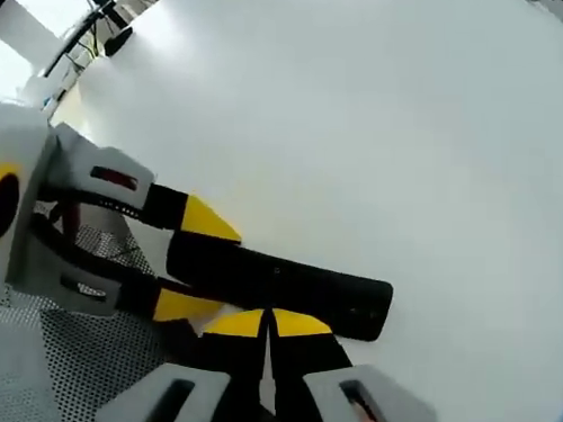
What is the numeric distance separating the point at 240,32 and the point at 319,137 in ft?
0.664

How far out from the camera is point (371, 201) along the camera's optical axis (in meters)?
0.149

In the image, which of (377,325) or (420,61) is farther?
(420,61)

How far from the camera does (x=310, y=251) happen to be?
15.1cm

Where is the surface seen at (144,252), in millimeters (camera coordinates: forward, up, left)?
(176, -36, 115)

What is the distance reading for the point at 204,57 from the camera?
0.238 meters

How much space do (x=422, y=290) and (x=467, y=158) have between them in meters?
0.104

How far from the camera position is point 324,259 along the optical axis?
14.7 cm

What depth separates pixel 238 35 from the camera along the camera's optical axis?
23.6 centimetres

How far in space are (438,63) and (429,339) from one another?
236 millimetres

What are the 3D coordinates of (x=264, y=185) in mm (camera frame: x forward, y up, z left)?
(171, 19, 13)

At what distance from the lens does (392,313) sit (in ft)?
0.417

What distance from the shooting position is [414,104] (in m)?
0.157

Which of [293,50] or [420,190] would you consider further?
[293,50]

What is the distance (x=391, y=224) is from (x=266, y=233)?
0.084m

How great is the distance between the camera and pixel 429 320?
4.69 inches

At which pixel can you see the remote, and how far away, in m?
(298, 287), 0.133 m
